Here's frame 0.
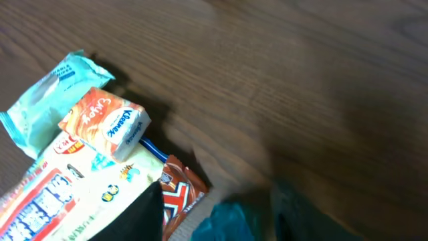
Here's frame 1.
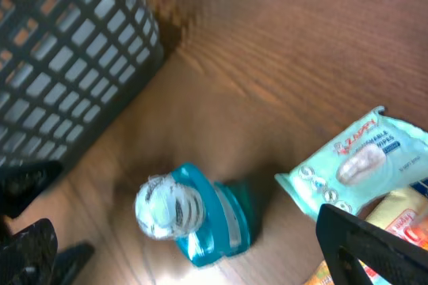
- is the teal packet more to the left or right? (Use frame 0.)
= left
